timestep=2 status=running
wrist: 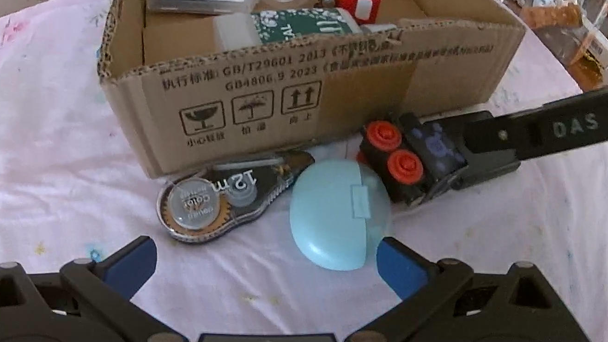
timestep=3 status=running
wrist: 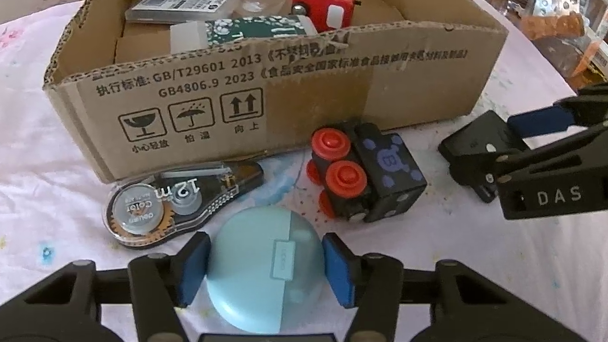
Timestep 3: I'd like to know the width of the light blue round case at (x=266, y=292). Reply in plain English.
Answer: Close to 47mm.
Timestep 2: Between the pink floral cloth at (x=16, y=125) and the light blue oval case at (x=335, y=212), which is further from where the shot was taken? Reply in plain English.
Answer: The pink floral cloth is farther.
